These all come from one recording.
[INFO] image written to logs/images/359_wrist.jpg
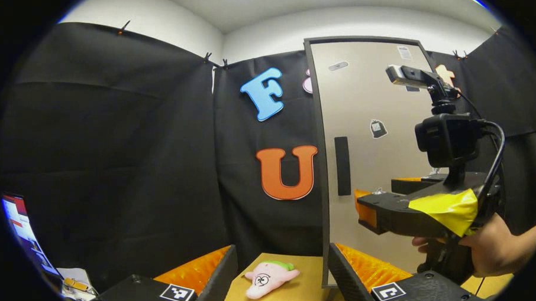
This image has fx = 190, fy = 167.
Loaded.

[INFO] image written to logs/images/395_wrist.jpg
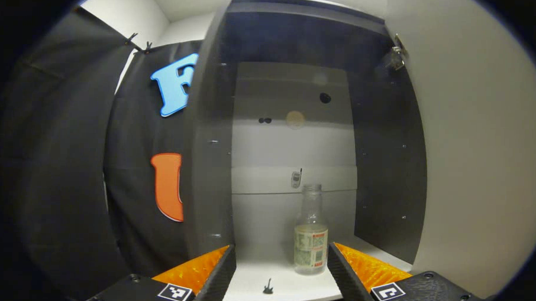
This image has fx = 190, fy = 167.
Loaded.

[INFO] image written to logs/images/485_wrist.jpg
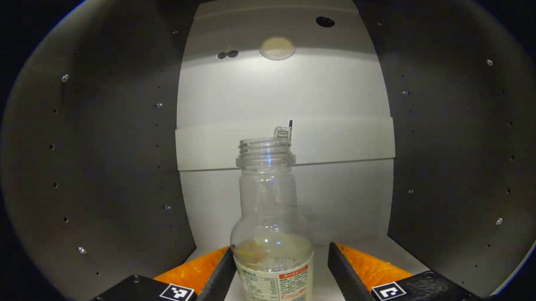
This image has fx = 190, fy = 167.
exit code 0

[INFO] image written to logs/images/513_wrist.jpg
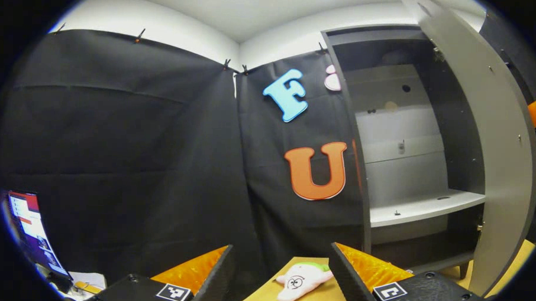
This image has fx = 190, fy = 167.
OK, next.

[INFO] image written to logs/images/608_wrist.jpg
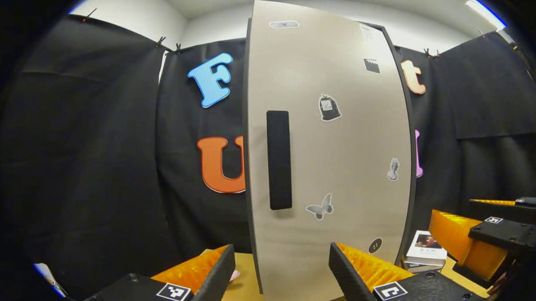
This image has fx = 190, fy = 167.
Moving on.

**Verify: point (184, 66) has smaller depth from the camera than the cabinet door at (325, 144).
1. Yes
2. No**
2.

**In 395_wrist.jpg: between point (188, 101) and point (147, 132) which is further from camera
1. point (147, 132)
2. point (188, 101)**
1.

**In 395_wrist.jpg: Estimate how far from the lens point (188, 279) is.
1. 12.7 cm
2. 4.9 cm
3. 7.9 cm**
3.

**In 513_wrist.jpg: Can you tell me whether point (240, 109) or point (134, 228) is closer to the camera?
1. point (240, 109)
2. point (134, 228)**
2.

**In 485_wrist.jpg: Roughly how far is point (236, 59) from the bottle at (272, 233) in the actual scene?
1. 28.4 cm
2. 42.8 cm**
1.

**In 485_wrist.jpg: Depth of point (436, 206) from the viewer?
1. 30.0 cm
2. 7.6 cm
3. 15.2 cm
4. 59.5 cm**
3.

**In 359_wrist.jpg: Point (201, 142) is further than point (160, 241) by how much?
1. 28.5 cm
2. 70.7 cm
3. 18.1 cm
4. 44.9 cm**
1.

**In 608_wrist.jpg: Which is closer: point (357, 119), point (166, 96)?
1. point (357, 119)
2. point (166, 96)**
1.

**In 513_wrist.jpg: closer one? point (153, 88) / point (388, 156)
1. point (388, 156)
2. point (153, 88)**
1.

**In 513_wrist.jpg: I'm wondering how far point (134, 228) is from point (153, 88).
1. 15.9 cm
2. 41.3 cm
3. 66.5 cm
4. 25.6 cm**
3.

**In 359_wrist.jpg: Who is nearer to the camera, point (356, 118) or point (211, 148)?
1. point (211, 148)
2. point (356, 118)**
2.

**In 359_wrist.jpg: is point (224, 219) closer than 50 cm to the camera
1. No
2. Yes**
1.

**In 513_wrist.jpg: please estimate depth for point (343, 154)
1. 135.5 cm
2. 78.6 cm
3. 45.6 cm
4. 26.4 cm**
2.

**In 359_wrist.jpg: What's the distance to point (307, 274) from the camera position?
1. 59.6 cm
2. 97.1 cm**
1.

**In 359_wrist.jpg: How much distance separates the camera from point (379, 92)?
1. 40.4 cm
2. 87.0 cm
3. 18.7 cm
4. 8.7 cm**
1.

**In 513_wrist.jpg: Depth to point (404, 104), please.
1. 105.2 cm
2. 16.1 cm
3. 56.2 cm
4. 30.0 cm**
3.

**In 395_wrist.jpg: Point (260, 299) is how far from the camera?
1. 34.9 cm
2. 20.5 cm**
2.

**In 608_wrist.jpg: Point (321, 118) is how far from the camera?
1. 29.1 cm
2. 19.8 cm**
1.

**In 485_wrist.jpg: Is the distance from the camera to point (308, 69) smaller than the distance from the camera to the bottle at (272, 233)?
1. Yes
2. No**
2.

